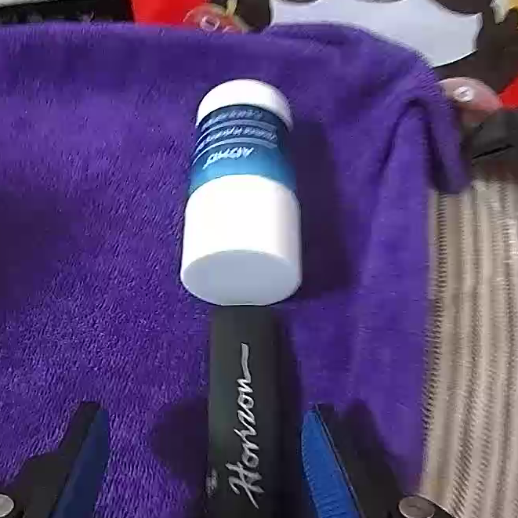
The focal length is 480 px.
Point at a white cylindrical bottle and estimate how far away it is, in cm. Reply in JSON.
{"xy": [241, 227], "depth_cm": 13.3}
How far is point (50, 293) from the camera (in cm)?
16.5
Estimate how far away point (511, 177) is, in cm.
18.8
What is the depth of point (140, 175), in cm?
18.8
